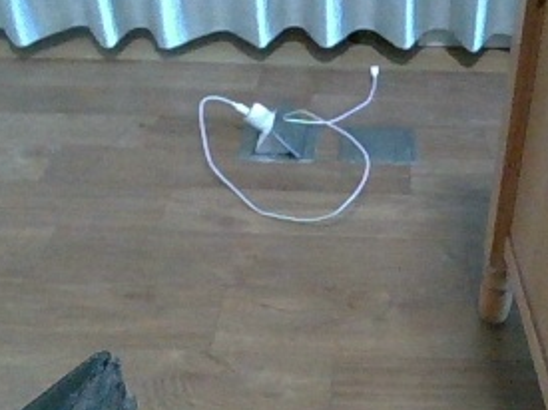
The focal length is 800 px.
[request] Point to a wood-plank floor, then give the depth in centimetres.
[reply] [30, 277], 101.1 cm
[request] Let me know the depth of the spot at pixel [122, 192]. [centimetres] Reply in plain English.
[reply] Approximately 116.6 cm.
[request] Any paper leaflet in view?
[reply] No
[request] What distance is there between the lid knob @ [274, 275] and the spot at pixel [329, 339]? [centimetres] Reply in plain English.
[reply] This photo doesn't show any lid knob.
